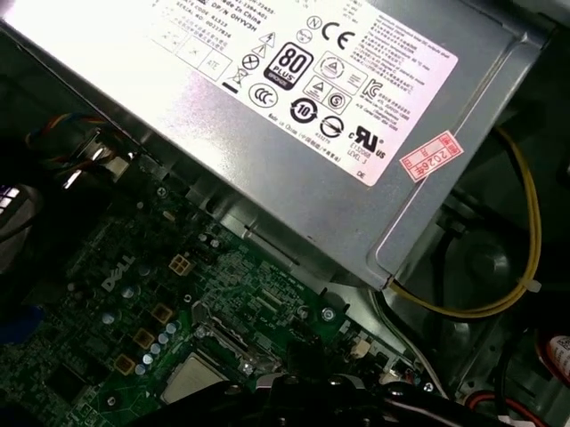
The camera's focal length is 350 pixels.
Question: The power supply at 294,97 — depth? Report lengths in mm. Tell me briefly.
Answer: From where the picture was taken, the power supply at 294,97 is about 90 mm away.

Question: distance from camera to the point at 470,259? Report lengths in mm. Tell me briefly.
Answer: The range from the camera to the point at 470,259 is 233 mm.

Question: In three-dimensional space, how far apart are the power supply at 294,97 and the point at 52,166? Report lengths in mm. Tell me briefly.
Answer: The distance of the power supply at 294,97 from the point at 52,166 is about 147 mm.

